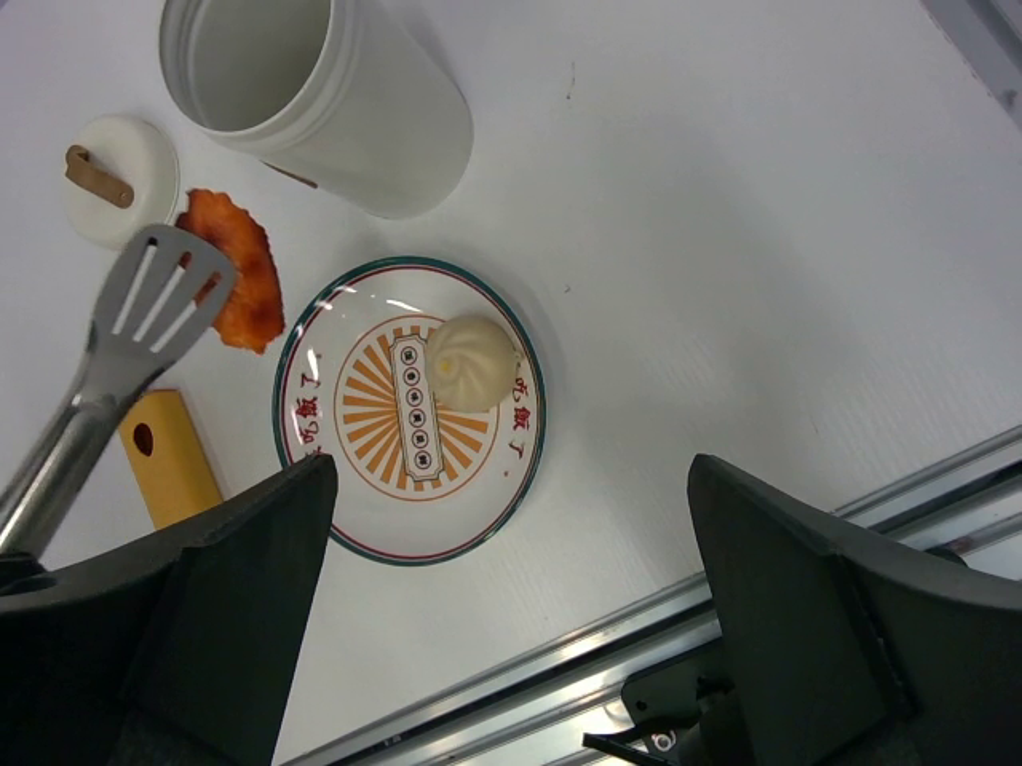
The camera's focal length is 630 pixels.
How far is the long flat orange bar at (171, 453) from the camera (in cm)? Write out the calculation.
Physical span ≈ 5.4 cm
Edges: (132, 468), (199, 443)
Span in the image = sqrt((199 - 132)^2 + (468 - 443)^2) = 72 px
Depth = focal length * physical span / span in the image = 630 * 5.4 / 72 = 47.2 cm
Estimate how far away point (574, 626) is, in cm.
39.0
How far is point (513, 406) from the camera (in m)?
0.39
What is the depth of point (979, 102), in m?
0.32
